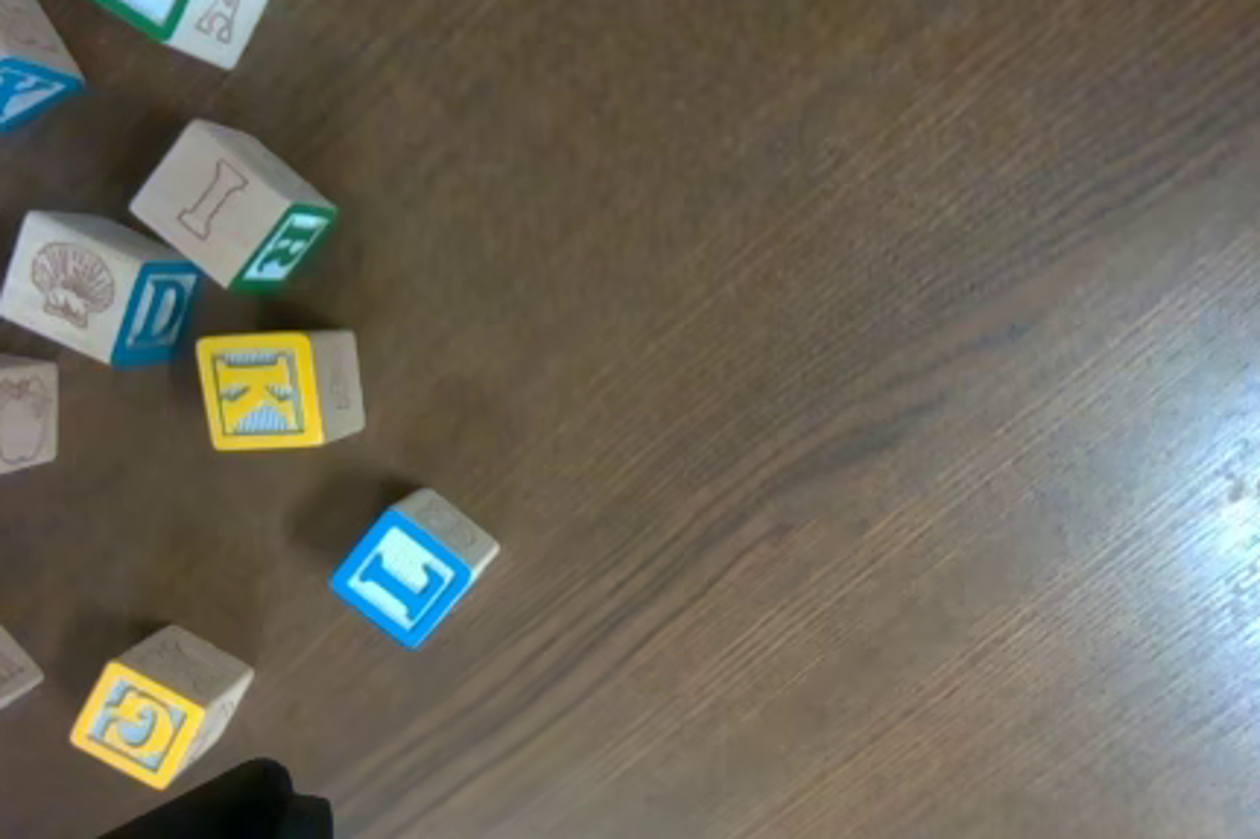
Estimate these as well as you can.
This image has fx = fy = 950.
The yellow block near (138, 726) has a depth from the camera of 27.2 cm.
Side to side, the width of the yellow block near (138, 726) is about 3.1 cm.
